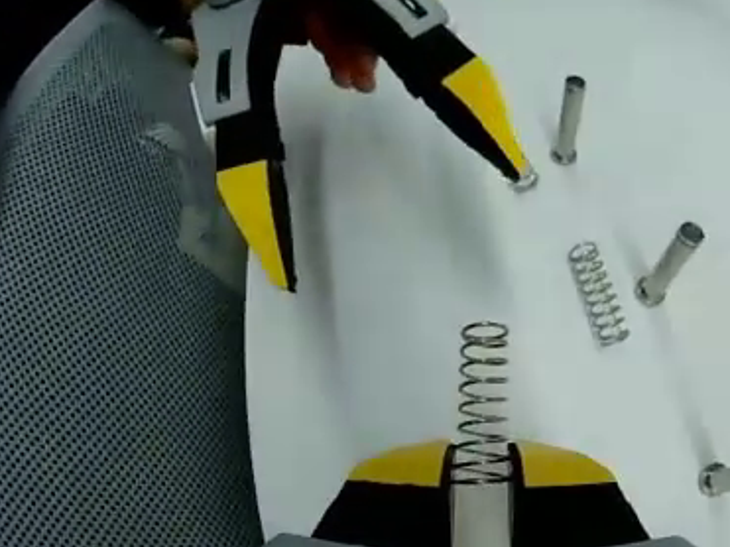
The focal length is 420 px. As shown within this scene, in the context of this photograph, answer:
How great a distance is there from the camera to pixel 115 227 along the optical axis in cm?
20.9

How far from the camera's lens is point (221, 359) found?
250mm

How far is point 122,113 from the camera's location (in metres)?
0.22

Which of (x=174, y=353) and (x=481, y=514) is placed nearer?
(x=481, y=514)

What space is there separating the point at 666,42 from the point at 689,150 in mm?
153

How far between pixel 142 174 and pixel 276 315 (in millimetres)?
126

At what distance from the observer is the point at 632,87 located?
24.3 centimetres

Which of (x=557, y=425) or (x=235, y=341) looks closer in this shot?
(x=557, y=425)

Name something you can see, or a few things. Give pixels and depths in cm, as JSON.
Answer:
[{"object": "spring", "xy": [483, 374], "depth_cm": 18.2}]

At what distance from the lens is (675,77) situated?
23.9 centimetres

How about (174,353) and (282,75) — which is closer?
(174,353)

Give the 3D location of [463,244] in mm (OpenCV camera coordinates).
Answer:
(52, -15, 217)

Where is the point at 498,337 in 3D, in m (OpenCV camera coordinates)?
(0.062, 0.031, 0.188)

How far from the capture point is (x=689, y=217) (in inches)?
7.28

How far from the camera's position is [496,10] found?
1.078ft

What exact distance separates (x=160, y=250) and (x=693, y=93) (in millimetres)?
396

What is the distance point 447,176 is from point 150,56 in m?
0.23

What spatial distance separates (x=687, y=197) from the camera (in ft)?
0.62
